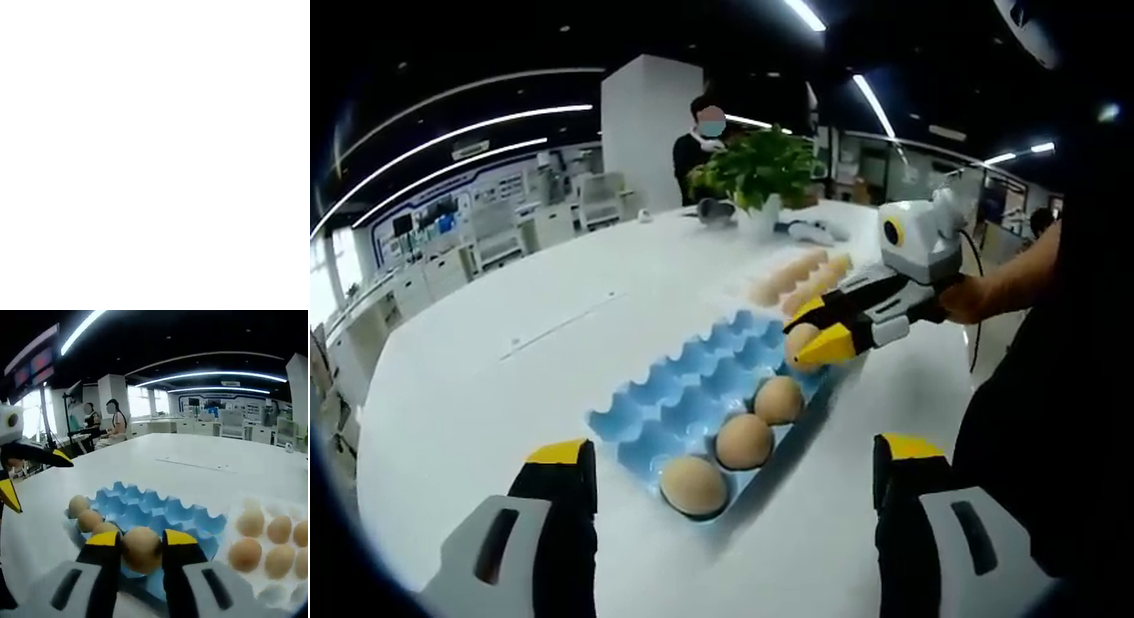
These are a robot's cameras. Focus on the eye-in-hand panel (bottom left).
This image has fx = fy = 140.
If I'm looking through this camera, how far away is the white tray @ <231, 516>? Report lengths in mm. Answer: About 159 millimetres from the camera.
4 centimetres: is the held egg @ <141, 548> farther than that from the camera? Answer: yes
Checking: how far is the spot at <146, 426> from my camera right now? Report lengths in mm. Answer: Maybe 3157 millimetres.
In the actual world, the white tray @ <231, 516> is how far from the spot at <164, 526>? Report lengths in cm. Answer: About 9.9 centimetres, straight-line.
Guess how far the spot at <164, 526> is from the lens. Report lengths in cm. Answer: The spot at <164, 526> sits about 16.9 centimetres away.
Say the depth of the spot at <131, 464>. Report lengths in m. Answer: The depth is 0.475 metres.
